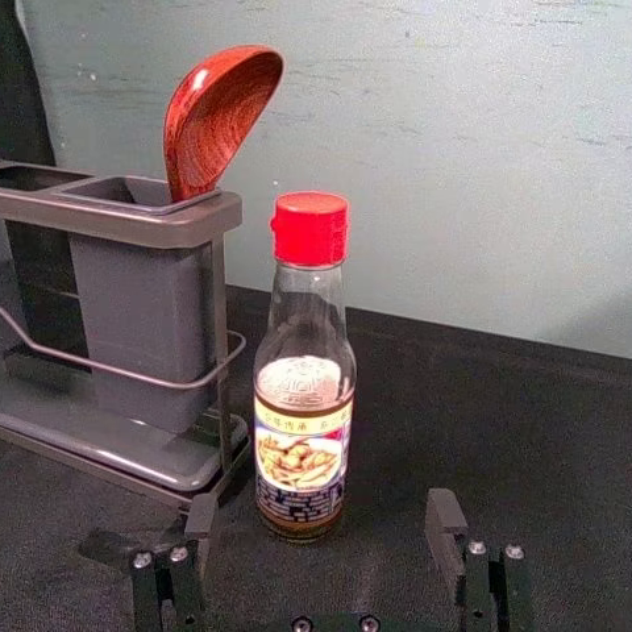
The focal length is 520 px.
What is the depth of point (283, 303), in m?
0.220
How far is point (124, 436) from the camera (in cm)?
31.6
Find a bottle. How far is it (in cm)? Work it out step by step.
Position in the image: (307, 383)
Edges: (254, 364), (356, 364)
Apparent size = 356 - 254 = 102 px
True size ≈ 4.6 cm
Depth = focal length × true size / apparent size = 520 × 4.6 / 102 = 23.5 cm
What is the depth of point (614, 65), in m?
0.607
